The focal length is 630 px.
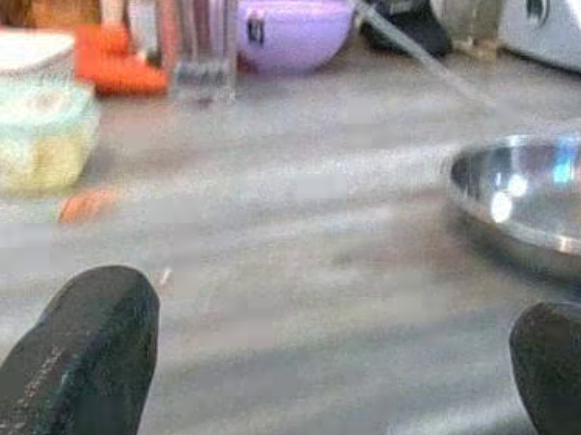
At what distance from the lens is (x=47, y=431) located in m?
0.061

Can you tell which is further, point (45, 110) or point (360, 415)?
point (45, 110)

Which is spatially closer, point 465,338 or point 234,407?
point 234,407

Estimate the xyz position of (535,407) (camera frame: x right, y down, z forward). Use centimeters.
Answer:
(3.9, 3.0, 9.7)

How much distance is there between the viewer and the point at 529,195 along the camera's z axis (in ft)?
1.187

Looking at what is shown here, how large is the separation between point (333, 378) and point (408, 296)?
0.068 metres

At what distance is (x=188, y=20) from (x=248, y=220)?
24.0 cm

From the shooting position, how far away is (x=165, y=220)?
35.4 centimetres

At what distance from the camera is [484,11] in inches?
32.85

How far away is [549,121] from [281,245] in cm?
32.2

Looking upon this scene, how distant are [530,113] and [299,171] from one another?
25.7 cm

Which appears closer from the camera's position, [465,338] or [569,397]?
[569,397]

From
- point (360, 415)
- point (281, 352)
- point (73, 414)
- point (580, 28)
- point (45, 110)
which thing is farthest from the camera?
point (580, 28)

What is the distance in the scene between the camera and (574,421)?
85 millimetres

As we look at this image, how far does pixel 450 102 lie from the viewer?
1.924 ft

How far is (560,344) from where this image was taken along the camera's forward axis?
90 mm

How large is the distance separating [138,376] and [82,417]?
0.024m

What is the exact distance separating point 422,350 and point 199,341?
3.57 inches

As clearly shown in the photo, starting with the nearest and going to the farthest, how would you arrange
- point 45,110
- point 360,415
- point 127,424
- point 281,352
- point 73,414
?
1. point 73,414
2. point 127,424
3. point 360,415
4. point 281,352
5. point 45,110

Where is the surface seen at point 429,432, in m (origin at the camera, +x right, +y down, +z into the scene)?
(0.049, 0.075, 0.213)

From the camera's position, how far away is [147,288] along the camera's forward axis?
9.7cm

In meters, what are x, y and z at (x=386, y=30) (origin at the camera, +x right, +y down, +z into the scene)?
(0.114, -0.219, 0.756)

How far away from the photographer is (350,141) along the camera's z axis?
48.0cm
